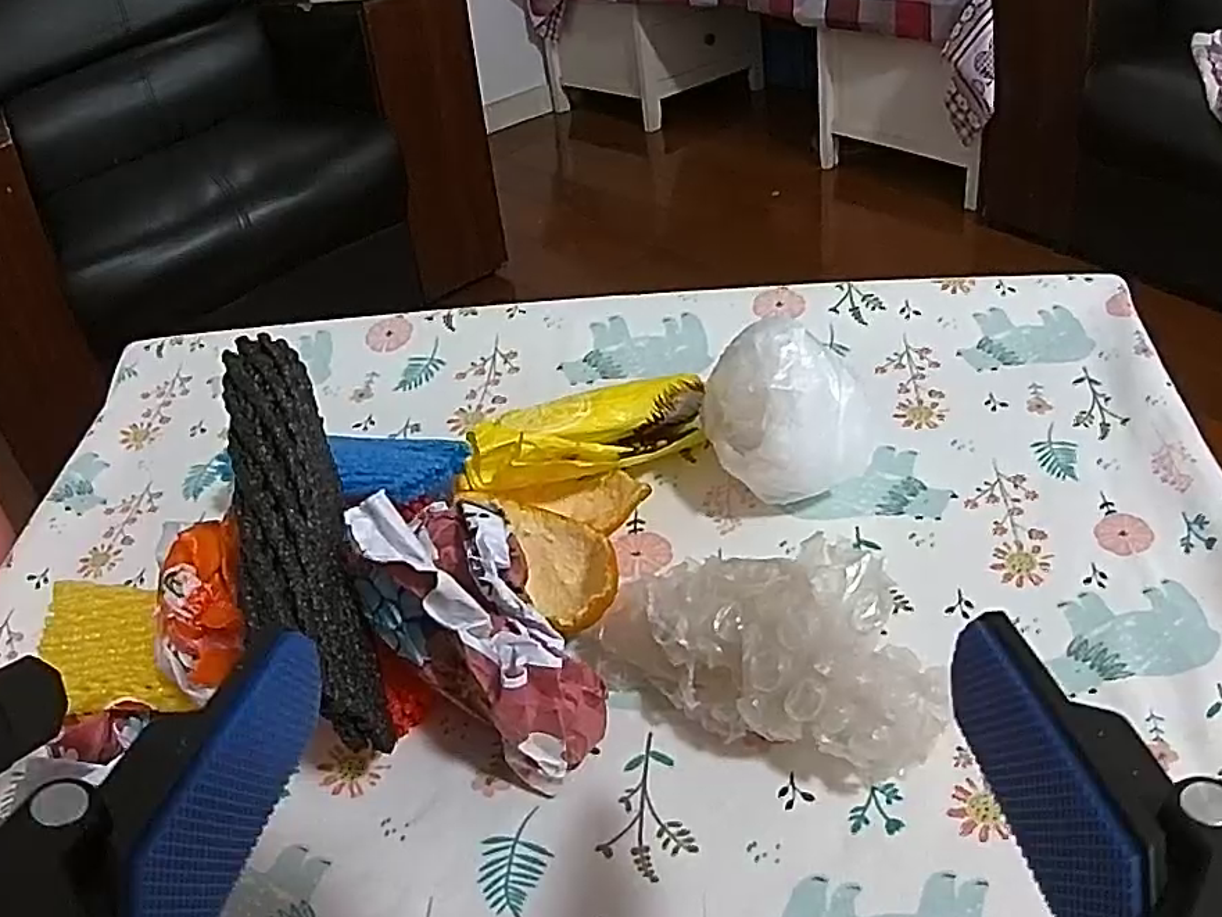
1. How much jaw opening does the white bag ball located at (792,411) require (cm)? Round it.
Around 5 cm
2. camera to the white bag ball located at (792,411) distance pls
(Unit: cm) Round it.
Around 26 cm
